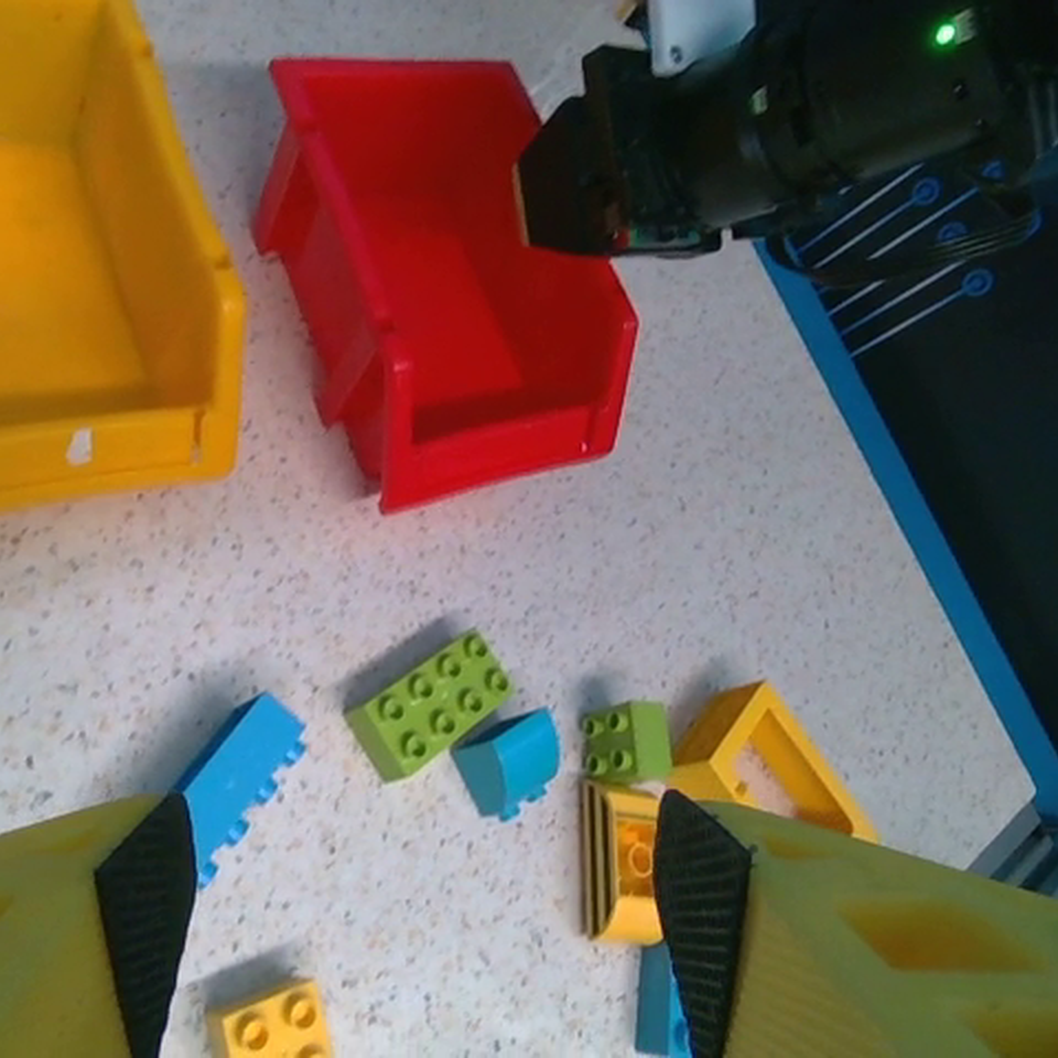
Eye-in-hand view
The small green brick located at (422, 715): how wide? In millimeters, please. Format: JSON
Answer: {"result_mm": 30}
Determine the length of the small green brick located at (422, 715). In millimeters, please. Format: JSON
Answer: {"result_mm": 65}
Need the closer of the small blue plastic brick located at (254, 743) and the small green brick located at (422, 715) to the camera. Format: JSON
Answer: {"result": "small blue plastic brick"}
What distance separates the yellow bin from the camera? In millimeters, please. Format: JSON
Answer: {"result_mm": 328}
